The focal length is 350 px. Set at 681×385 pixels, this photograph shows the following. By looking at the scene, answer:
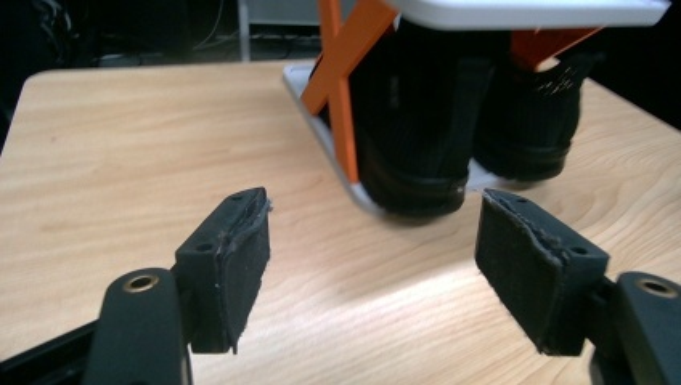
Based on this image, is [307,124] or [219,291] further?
[307,124]

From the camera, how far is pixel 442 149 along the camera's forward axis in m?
0.32

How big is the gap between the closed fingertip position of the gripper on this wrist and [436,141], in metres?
0.23

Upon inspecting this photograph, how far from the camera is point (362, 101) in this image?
367 millimetres

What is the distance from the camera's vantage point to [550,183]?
430 millimetres

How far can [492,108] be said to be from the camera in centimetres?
40.2

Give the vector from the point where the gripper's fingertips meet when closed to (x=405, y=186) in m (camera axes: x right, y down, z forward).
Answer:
(0.053, -0.011, 0.221)

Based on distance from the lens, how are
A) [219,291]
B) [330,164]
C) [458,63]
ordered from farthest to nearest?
1. [330,164]
2. [458,63]
3. [219,291]

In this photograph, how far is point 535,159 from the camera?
1.259 ft

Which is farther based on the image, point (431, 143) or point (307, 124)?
point (307, 124)

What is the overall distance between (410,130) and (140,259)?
0.844 ft

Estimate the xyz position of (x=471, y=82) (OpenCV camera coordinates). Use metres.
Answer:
(0.114, -0.094, 0.297)

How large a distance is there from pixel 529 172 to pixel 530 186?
3.5 centimetres

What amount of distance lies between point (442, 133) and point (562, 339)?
0.851ft

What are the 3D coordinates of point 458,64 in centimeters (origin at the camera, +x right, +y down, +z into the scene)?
(10.0, -10.7, 29.1)

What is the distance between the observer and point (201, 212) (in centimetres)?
32.7

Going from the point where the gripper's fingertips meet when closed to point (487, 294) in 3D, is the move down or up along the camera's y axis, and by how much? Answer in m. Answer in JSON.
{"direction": "down", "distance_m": 0.088}

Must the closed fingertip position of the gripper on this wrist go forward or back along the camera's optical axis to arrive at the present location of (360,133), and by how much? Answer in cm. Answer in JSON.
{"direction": "forward", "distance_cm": 25.8}

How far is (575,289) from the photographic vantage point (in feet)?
0.23

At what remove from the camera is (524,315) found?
0.265 ft

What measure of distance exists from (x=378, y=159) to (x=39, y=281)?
284 millimetres

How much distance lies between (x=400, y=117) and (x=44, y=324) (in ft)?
1.01

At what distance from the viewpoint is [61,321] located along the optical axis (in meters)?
0.22

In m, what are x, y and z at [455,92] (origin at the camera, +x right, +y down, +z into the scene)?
(0.101, -0.086, 0.300)

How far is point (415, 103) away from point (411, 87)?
0.02m

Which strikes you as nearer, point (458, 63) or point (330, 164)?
point (458, 63)

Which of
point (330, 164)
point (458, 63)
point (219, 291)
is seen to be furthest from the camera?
point (330, 164)
